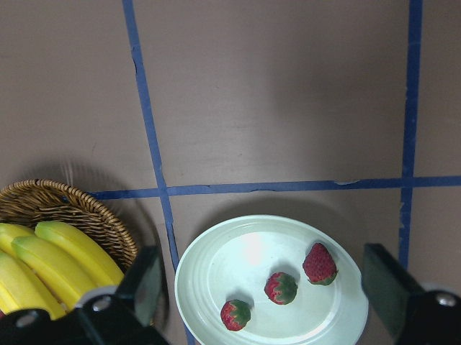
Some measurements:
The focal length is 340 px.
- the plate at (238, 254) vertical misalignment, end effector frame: down 0.088 m
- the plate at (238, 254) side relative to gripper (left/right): left
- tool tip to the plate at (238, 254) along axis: 0.181 m
